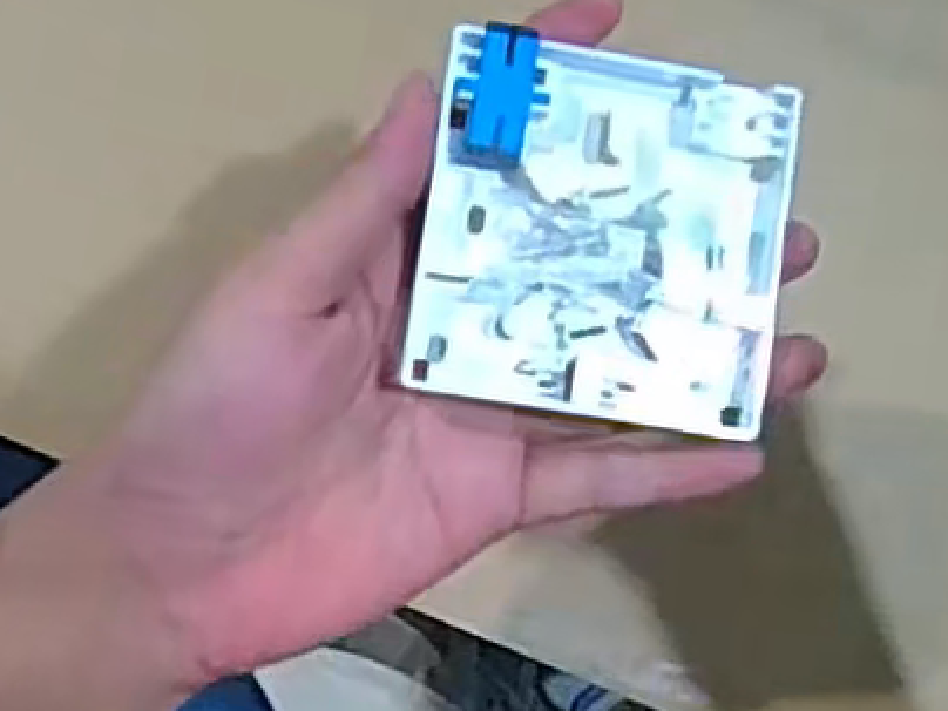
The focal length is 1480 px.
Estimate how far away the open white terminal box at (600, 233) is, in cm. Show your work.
Opposite edges: (640, 56), (581, 419)
Real size ≈ 8.9 cm
Apparent size = √((640 − 581)² + (419 − 56)²) = 368 px
Depth = focal length × real size ÷ apparent size = 1480 × 8.9 ÷ 368 = 35.8 cm
